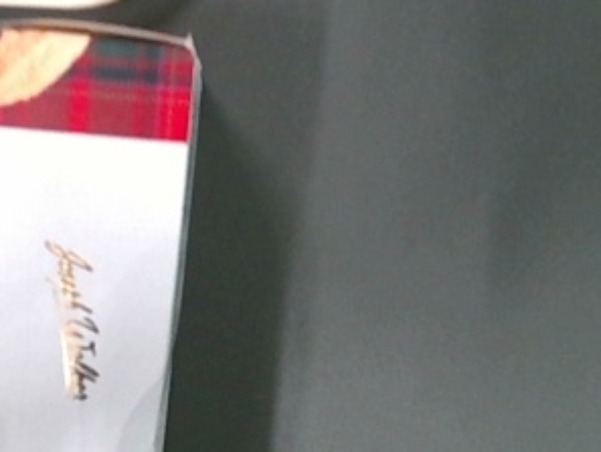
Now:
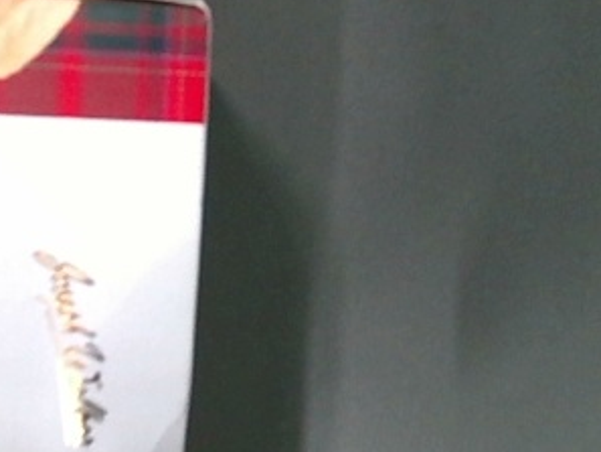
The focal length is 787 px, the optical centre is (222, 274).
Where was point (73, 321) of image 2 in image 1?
[75, 299]
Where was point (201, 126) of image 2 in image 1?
[185, 144]
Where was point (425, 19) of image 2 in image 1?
[399, 43]
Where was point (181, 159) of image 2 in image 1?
[167, 171]
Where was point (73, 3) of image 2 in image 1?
[84, 39]
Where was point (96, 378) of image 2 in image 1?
[91, 346]
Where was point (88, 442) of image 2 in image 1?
[82, 398]
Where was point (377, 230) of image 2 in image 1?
[348, 228]
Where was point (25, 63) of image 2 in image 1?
[43, 88]
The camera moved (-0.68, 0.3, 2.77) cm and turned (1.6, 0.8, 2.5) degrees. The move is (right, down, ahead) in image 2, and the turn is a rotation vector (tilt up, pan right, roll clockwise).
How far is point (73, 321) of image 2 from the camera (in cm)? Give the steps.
Match in image 1: (75, 299)
Lens distortion: small
Without the rotation = (75, 299) rotated by (-1.6, -0.8, -2.5) degrees = (65, 328)
Disparity in x = 65 - 73 = -8 px, too small to triangulate
Estimated depth ≈ 12.4 cm
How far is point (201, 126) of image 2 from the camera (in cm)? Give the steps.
Match in image 1: (185, 144)
Lens distortion: small
Without the rotation = (185, 144) rotated by (-1.6, -0.8, -2.5) degrees = (169, 168)
Disparity in y = 168 - 126 = 42 px
Pixels from centre = 168 - 274 = -106 px
Depth = (focal length * move down - pixels from centre * move ahead) / disparity = (787 * 0.3 - (-106) * 2.77) / 42 = (236.1 - (-293.62)) / 42 = 529.72 / 42 = 12.6 cm
